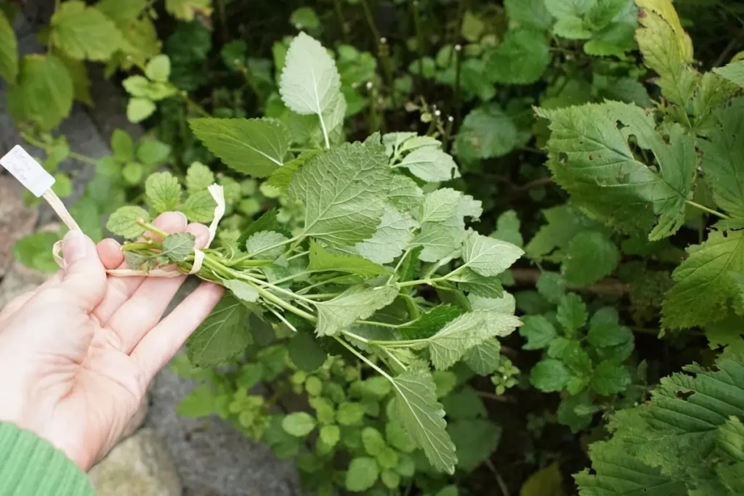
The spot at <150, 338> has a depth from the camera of 616mm.
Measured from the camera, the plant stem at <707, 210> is 590mm away.
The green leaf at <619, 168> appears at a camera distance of 607mm.
